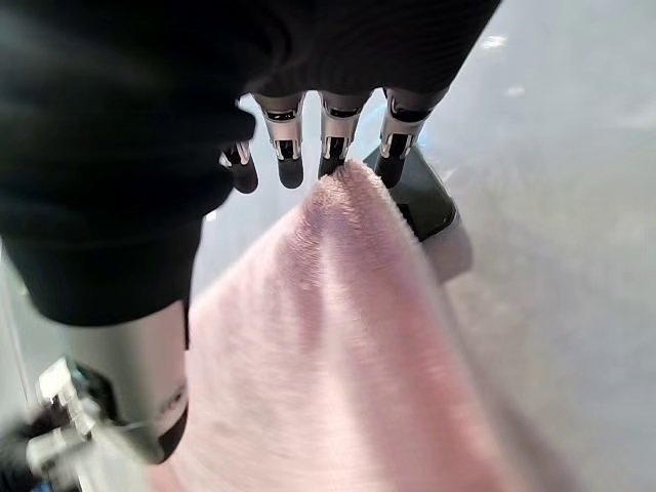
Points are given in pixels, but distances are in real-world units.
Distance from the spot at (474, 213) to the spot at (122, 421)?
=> 0.209 meters
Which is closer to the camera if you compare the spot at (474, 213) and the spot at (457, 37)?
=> The spot at (457, 37)
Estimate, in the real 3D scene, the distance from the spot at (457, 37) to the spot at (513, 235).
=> 0.151 meters
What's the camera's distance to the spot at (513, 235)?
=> 0.194 meters
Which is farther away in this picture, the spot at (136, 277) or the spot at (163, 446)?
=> The spot at (163, 446)
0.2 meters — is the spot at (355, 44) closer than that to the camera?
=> Yes
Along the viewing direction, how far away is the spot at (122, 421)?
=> 0.075 meters
